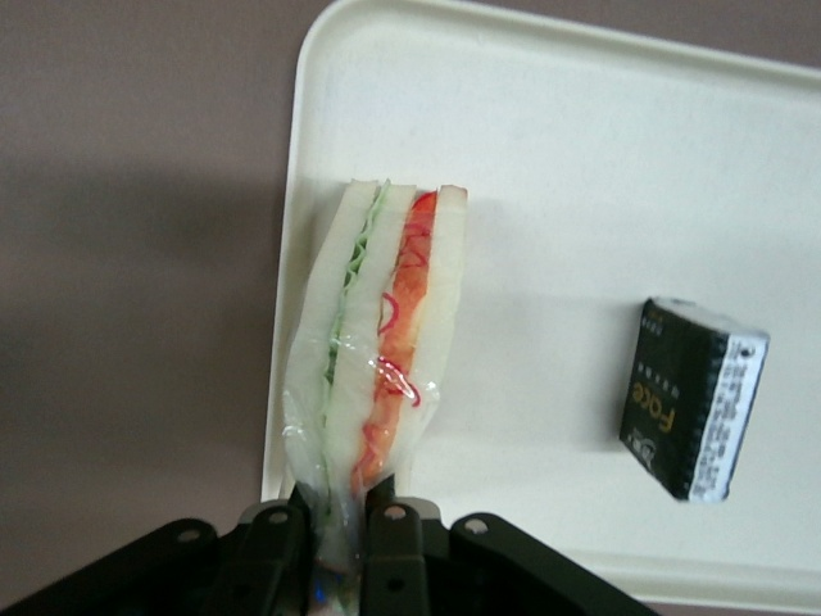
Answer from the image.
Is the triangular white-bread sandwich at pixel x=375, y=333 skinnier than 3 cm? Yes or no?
No

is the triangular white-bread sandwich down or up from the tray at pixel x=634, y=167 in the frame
Down

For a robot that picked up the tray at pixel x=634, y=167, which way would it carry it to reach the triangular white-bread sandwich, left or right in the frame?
Left

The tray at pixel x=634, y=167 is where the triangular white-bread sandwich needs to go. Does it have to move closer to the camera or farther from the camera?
Farther

